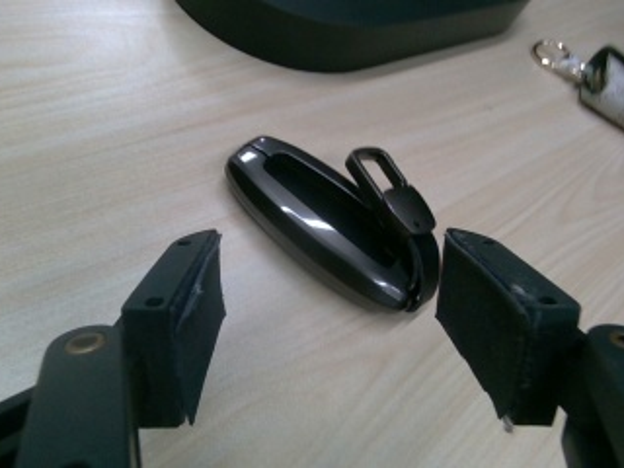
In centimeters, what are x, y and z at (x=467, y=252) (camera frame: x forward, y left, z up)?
(9.1, -3.3, -0.4)

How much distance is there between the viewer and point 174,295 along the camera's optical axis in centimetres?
7.1

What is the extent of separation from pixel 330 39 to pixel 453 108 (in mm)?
88

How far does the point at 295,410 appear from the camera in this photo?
0.136 meters

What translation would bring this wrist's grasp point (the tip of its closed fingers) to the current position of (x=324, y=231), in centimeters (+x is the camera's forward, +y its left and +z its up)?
(4.1, -0.1, 0.9)

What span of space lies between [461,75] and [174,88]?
0.183 meters

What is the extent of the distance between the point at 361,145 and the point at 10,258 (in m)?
0.154

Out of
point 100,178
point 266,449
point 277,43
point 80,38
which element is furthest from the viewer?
point 277,43

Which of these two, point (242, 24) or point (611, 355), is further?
point (242, 24)

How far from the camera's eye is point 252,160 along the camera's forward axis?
0.163m

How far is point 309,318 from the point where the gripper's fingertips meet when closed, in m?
0.047

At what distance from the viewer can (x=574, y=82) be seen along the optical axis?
32.0cm

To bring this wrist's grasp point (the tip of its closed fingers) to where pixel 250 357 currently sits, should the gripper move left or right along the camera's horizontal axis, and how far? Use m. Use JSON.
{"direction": "left", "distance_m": 0.024}

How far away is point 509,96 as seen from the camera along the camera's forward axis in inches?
11.08

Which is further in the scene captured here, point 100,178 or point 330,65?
point 330,65

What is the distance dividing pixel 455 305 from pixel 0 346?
124mm

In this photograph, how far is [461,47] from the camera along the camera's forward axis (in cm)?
29.2

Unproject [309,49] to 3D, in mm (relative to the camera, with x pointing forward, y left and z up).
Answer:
(213, 2, 93)

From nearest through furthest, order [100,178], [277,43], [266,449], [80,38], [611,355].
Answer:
[611,355]
[266,449]
[100,178]
[80,38]
[277,43]

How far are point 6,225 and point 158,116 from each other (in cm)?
7.3

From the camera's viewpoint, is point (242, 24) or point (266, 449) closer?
point (266, 449)

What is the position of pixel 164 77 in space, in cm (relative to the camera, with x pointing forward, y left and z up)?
(18.8, 6.7, 7.1)

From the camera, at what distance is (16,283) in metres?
0.126

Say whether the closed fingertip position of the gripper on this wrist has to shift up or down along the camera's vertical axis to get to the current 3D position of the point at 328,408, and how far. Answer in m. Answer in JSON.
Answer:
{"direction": "down", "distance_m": 0.050}

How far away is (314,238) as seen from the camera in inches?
6.08

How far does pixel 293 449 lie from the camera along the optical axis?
0.130m
